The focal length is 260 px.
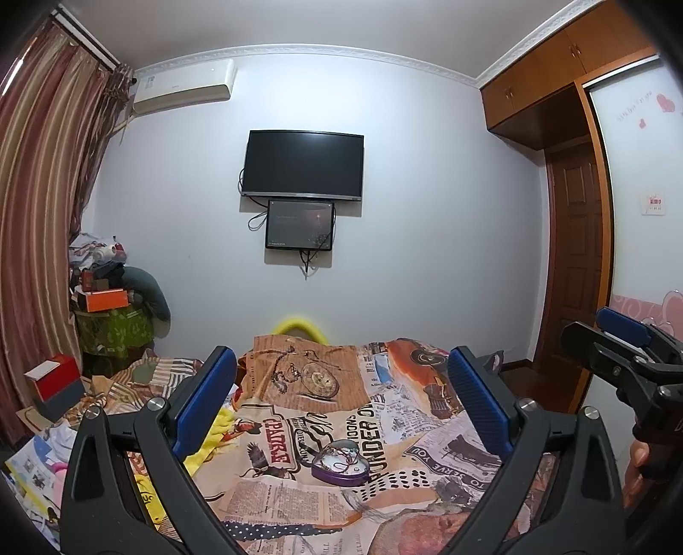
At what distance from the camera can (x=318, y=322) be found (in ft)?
5.45

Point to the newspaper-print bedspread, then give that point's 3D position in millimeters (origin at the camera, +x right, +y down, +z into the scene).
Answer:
(384, 427), at (95, 341, 512)

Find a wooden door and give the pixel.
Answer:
(576, 265)

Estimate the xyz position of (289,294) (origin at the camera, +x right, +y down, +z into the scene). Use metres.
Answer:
(-0.333, 0.121, 1.620)

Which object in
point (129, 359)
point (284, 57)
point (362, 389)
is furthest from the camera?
point (284, 57)

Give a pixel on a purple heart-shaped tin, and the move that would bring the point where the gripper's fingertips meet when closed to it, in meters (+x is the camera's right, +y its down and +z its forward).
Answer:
(340, 464), offset (-0.004, 0.306, 0.252)

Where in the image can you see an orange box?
(107,299)

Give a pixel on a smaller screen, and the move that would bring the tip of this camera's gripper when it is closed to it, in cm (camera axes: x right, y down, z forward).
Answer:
[299, 225], offset (-25.3, -32.8, 138.7)

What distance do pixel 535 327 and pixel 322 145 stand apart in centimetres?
232.5

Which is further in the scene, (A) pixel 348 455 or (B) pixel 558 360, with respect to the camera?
(B) pixel 558 360

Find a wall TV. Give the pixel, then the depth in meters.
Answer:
(304, 165), 1.490 meters

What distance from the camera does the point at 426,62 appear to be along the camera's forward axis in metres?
1.54

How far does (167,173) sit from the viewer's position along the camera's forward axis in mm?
1428

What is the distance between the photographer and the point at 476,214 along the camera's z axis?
1.74 m

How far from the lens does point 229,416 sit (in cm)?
57.6

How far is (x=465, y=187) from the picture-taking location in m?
1.72

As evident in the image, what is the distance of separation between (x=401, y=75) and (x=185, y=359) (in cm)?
234.5

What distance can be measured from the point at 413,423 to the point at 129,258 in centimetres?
197.6

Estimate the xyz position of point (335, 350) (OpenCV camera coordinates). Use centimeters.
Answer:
(-2.8, 29.6, 100.5)

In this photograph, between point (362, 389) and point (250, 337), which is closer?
point (362, 389)

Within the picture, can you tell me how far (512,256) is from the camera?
1822 millimetres

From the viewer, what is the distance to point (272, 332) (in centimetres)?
159.7

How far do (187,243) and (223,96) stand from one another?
42.53 inches
